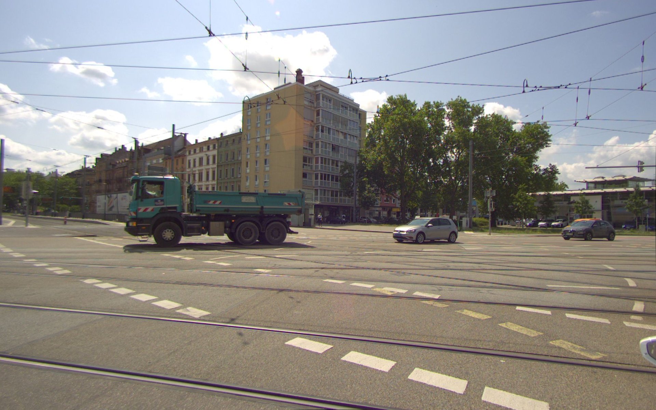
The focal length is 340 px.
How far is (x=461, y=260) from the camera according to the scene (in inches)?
414

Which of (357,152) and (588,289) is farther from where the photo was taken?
(357,152)

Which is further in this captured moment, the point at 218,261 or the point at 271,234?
the point at 271,234

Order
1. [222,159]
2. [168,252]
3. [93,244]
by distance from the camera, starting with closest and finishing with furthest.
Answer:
[168,252] < [93,244] < [222,159]

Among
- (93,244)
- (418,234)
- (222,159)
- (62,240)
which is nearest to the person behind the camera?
(93,244)

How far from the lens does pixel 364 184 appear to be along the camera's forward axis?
48.9 m

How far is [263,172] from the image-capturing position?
2448 inches

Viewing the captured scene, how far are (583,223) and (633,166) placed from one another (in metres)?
6.89

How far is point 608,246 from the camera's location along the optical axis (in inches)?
663

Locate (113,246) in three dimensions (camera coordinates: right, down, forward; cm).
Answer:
(-809, 141, 1253)

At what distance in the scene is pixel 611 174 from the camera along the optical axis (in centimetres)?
7007

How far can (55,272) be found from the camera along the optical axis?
7487mm

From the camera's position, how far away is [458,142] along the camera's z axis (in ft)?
188

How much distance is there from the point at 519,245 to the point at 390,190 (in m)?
48.8

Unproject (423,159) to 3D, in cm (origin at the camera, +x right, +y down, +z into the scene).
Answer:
(1370, -687, 4963)

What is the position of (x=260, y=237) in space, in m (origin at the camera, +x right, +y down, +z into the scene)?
(-3.27, 1.35, 15.63)

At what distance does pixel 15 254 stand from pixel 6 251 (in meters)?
1.24

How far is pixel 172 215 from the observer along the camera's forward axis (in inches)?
571

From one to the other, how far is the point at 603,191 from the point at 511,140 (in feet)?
95.3

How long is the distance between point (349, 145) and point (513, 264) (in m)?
57.5

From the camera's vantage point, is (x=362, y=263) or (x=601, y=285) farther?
(x=362, y=263)

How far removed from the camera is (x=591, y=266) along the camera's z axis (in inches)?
371

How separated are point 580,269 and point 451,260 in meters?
3.29
